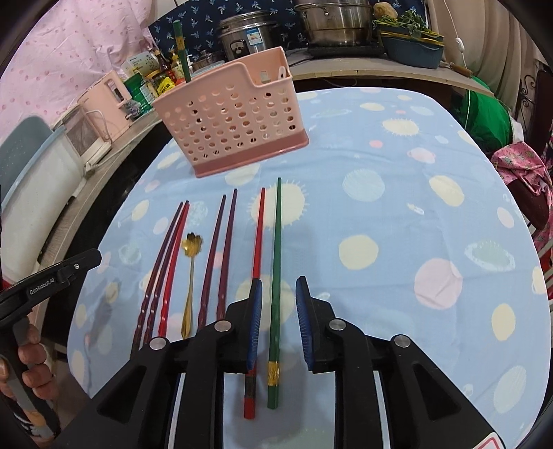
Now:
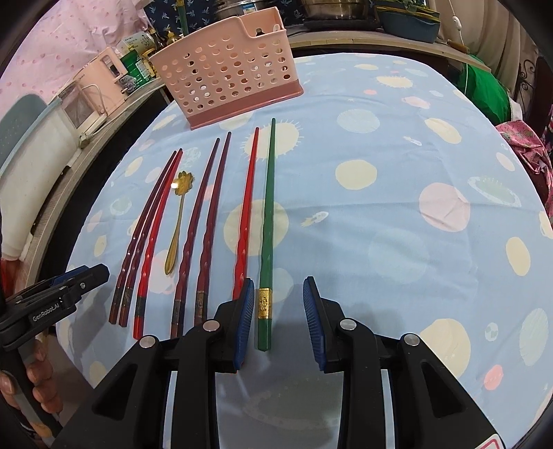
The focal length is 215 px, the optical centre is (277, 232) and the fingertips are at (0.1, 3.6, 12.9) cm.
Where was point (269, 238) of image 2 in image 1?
[276, 318]
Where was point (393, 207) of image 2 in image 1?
[389, 289]
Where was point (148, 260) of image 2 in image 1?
[164, 323]
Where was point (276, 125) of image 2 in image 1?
[282, 187]
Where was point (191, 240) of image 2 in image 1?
[204, 310]
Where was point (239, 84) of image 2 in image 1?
[244, 135]
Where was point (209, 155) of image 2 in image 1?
[216, 216]
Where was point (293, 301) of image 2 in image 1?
[297, 371]
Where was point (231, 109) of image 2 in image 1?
[236, 159]
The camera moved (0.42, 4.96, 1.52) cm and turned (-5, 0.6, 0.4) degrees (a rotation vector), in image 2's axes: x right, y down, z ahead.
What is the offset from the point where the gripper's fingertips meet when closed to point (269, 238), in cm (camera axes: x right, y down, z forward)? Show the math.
In image 1: (276, 318)
Lens distortion: too large to triangulate
Depth ≈ 15.6 cm
Right of the camera = (x − centre x) × depth / focal length = (269 − 277) × 15.6 / 215 = -0.6 cm
Down from the camera = (y − centre y) × depth / focal length = (238 − 232) × 15.6 / 215 = 0.4 cm
From the fingertips = (right, down, depth) − fingertips = (-0.6, 0.4, 15.6) − (0.1, 3.6, 12.9) = (-0.7, -3.2, 2.7) cm
Would the fingertips close on that exact spot? no
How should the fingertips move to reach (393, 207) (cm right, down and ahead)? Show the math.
In image 1: (389, 289)
Lens distortion: too large to triangulate
Depth ≈ 14.0 cm
Right of the camera ≈ 8.4 cm
Down from the camera ≈ -1.8 cm
From the fingertips = (right, down, depth) − fingertips = (8.4, -1.8, 14.0) − (0.1, 3.6, 12.9) = (8.3, -5.4, 1.1) cm
Would the fingertips close on that exact spot? no
